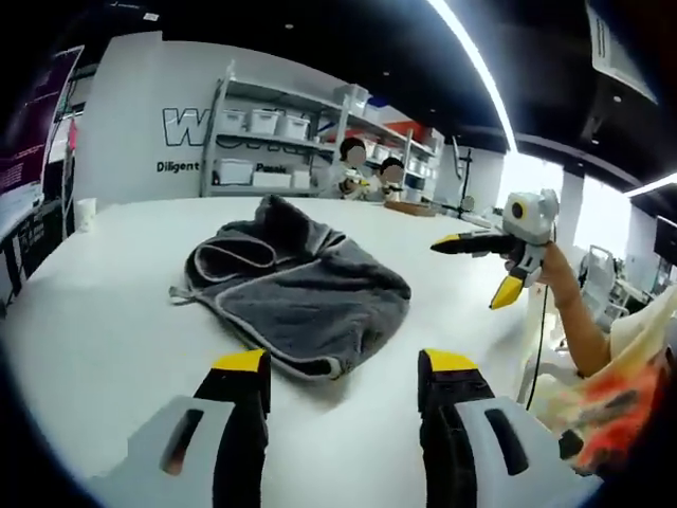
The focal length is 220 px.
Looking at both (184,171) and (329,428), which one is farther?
(184,171)

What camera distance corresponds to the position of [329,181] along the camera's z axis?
1.80 m

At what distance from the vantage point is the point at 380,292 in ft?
0.90

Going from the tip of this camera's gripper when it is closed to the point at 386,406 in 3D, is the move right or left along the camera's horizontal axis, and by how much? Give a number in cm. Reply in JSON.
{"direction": "right", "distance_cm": 3.5}

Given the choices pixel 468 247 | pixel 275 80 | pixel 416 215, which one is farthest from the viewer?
pixel 275 80

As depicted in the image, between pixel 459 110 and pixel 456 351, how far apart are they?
483.2cm

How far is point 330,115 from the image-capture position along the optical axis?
2723 mm

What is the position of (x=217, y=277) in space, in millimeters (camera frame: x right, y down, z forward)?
(-153, 30, 243)

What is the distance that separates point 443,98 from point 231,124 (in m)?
3.57

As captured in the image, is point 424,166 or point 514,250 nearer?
point 514,250

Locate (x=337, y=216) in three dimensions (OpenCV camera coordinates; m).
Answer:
(-0.019, -0.140, 0.845)

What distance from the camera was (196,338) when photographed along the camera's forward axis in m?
0.16

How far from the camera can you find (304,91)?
8.164 ft

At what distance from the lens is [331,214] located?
0.89 metres

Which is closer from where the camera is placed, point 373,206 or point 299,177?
point 373,206

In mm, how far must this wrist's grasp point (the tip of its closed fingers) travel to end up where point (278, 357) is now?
63

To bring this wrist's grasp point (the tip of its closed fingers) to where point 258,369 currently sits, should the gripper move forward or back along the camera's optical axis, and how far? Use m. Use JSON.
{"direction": "back", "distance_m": 0.042}

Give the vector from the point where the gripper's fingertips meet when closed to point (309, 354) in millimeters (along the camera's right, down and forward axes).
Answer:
(-23, 26, 32)

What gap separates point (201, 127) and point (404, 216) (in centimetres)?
238.4

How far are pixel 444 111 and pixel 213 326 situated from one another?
5.00 meters

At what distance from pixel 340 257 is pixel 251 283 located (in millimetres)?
133

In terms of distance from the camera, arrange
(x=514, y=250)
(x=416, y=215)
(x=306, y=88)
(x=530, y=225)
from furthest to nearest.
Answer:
(x=306, y=88), (x=416, y=215), (x=514, y=250), (x=530, y=225)

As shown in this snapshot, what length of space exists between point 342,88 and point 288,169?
138.8 centimetres

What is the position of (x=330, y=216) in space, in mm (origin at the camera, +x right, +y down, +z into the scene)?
(-46, -136, 820)

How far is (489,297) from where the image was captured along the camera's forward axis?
0.34m

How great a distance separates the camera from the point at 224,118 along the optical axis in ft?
5.52

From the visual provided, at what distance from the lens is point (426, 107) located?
11.564ft
